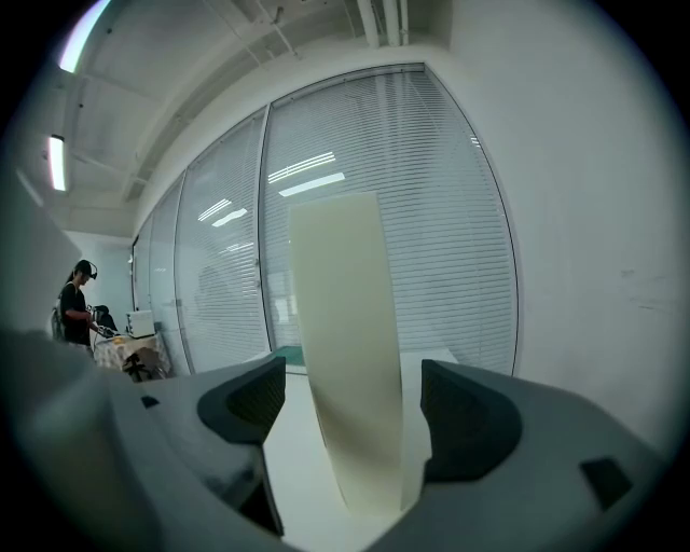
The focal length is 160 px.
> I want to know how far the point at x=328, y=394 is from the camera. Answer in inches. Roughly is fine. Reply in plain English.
That's 3 inches.
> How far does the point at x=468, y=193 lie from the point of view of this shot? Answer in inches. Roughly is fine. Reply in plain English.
It's roughly 20 inches from the lens.
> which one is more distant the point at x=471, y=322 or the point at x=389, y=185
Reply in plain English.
The point at x=389, y=185 lies farther out.
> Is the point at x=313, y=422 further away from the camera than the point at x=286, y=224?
nope
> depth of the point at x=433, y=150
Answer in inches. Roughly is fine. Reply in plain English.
21 inches or so.
